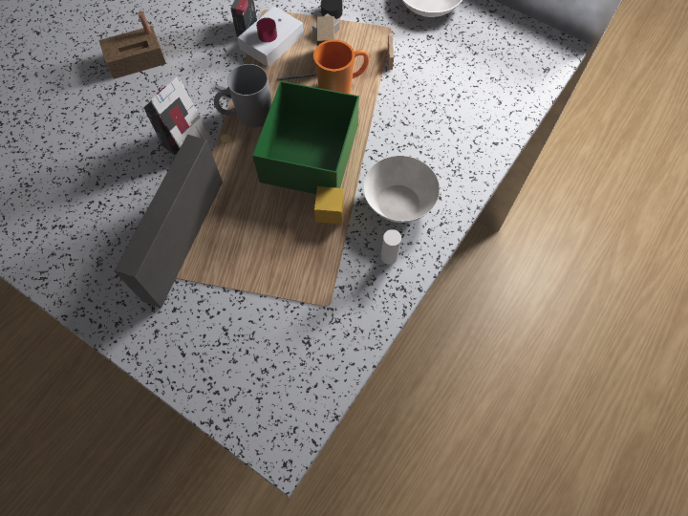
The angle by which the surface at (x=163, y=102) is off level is 76 deg.
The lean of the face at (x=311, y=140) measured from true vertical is 90 deg.
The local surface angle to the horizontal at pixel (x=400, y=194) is 0 deg.
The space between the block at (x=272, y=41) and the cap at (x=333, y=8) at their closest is 2.5 in.
